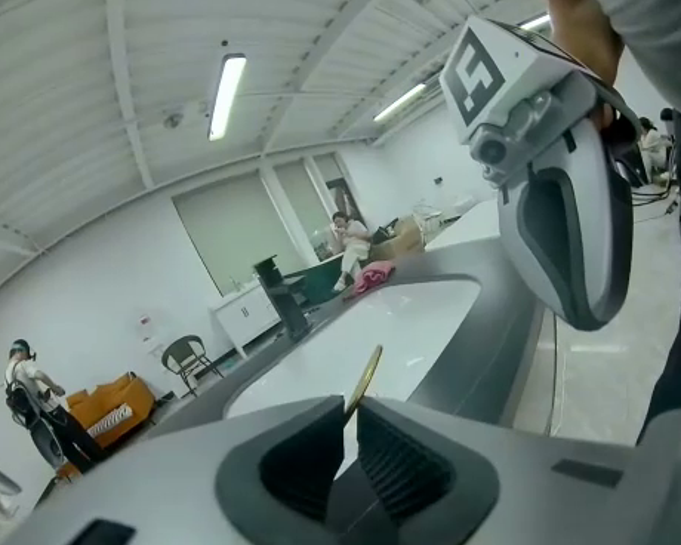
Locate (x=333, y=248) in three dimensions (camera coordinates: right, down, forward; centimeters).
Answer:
(-13.4, -48.9, 442.6)

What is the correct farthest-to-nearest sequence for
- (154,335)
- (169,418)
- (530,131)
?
(154,335)
(169,418)
(530,131)

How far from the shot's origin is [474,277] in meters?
0.345

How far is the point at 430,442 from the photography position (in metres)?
0.064

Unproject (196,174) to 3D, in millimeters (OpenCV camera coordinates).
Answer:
(-2219, -1544, 3010)

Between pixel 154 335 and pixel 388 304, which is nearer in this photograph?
pixel 388 304

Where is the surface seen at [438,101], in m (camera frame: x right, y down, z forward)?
(1.830, -3.311, 3.516)

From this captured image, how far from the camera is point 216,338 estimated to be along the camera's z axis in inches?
115.77

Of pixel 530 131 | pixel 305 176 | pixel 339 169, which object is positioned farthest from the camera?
pixel 339 169

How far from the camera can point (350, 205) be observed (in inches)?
191.42

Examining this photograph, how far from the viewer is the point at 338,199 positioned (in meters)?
4.697

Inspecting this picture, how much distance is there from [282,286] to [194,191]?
11.977 feet

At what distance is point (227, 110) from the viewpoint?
1867 mm

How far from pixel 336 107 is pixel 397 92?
1.108 metres

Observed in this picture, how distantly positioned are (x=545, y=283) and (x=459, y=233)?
1.451 meters

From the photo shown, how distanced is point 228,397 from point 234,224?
351.7cm

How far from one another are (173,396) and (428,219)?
484.2 cm

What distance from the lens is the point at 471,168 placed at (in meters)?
3.914

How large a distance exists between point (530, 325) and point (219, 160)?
3.903 meters

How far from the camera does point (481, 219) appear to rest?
142.5cm

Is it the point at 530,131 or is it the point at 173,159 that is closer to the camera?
the point at 530,131

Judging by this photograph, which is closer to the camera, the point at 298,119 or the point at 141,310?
the point at 141,310

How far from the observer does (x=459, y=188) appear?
430.3cm
